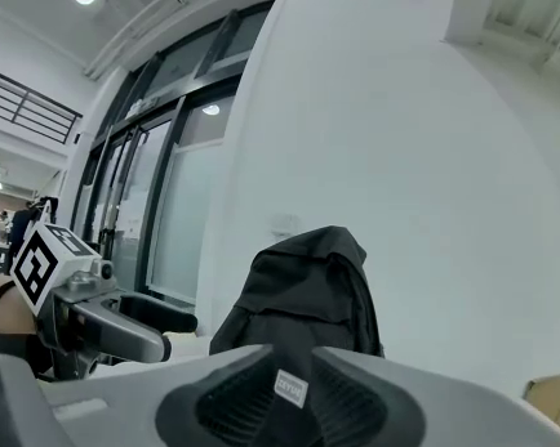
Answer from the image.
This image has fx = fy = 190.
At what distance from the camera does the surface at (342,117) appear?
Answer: 28.4 inches
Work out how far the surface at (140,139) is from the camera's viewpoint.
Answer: 70.3 inches
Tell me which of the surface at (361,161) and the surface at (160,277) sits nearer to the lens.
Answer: the surface at (361,161)
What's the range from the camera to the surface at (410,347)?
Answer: 17.4 inches
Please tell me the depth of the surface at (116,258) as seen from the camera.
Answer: 59.4 inches
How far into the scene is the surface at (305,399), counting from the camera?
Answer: 6.3 inches
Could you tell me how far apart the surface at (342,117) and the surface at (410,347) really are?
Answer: 33.4 inches
